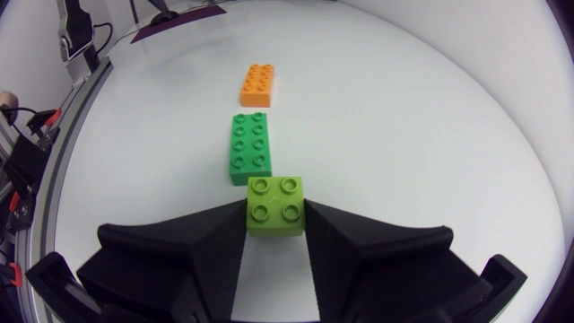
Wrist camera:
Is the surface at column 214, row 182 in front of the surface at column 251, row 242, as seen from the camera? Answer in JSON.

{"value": false}

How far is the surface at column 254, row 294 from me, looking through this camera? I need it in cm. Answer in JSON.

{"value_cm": 10.8}

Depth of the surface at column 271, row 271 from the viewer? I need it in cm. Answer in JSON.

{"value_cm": 11.9}

